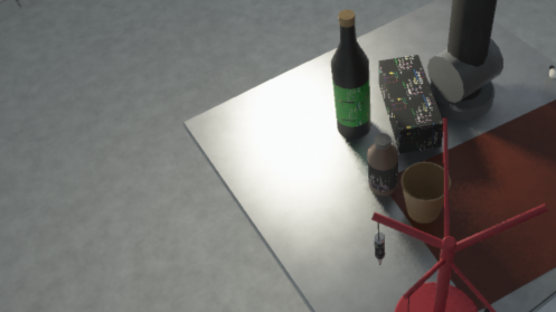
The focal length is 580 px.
How far is the box near (410, 104) from where the picture was taken in centimetres? A rough figure will do.
=> 118 cm
What's the z-distance of the bottle near (383, 166) from the camera in centimetres? A rough figure will do.
=> 106 cm
Say the depth of the point at (60, 135). Report lengths in centimetres. A rough figure will do.
=> 271 cm
What's the front-to-back distance from the point at (512, 194) to the point at (197, 191), relative to the camera in centimetres? A rough figure will do.
=> 130 cm
Depth estimate for the point at (453, 72), please. Report lengths in centimetres. A rough figure will do.
=> 114 cm
How much distance separates the camera from the point at (390, 168) in centimetres? A rough figure will do.
=> 107 cm
